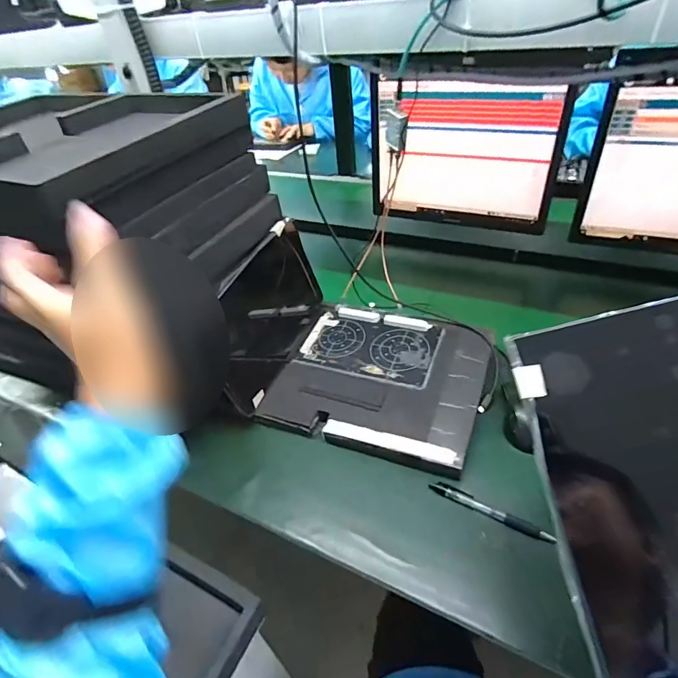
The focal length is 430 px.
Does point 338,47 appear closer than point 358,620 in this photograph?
Yes

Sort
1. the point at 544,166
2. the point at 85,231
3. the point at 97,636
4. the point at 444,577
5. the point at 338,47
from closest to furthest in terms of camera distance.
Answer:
1. the point at 97,636
2. the point at 85,231
3. the point at 444,577
4. the point at 338,47
5. the point at 544,166

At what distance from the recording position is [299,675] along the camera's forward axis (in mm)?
979

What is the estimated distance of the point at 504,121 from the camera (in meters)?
0.781

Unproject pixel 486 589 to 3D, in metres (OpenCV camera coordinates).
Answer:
(0.151, 0.256, 0.437)

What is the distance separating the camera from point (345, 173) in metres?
1.302

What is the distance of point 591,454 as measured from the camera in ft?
1.111

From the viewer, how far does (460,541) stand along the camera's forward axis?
0.473m

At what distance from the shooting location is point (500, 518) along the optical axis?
0.481m

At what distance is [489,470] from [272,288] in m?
0.505

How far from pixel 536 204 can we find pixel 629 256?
0.191m

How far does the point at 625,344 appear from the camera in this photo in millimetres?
312

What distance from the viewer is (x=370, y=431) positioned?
55.9cm

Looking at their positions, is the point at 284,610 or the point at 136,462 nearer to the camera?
the point at 136,462

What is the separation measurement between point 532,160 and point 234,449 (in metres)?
0.715

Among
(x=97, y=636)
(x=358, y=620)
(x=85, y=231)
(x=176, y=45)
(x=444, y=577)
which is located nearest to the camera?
(x=97, y=636)

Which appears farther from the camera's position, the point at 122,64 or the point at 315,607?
the point at 315,607

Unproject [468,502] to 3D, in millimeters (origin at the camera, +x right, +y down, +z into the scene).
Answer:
(151, 191, 499)

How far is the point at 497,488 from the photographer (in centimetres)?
49.9

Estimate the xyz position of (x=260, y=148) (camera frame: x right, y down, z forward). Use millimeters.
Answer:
(-294, -713, 1600)

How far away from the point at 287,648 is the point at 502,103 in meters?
1.244

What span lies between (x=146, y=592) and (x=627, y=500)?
0.362m

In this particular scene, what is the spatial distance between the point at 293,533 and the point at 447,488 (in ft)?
0.627
